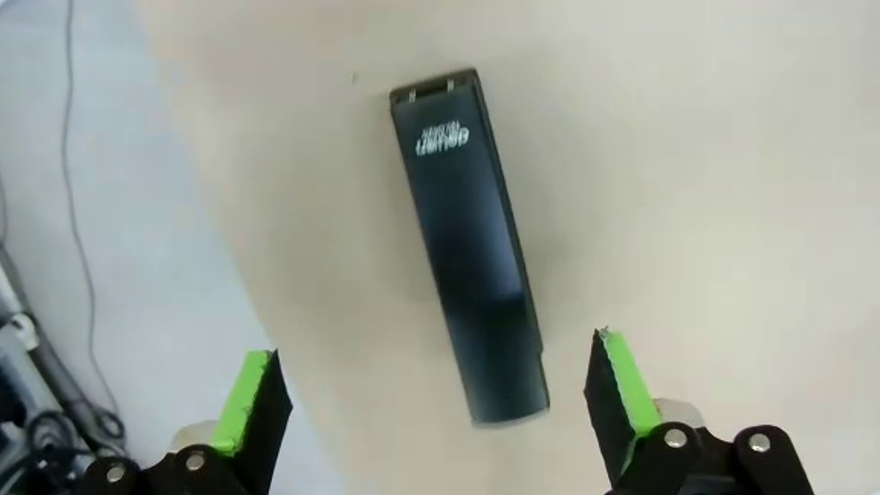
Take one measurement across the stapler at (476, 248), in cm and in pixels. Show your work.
True size ≈ 2.9 cm
Edge pixels: (429, 260), (518, 238)
Apparent size = sqrt((518 - 429)^2 + (260 - 238)^2) = 92 px
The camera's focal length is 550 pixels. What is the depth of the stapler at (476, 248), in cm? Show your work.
Distance = focal length * true size / apparent size = 550 * 2.9 / 92 = 17.3 cm
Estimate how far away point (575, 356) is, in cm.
22.8
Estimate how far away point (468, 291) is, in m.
0.172
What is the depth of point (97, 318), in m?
1.402
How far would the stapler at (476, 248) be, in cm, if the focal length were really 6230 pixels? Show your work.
Distance = focal length * true size / apparent size = 6230 * 2.9 / 92 = 196.4 cm
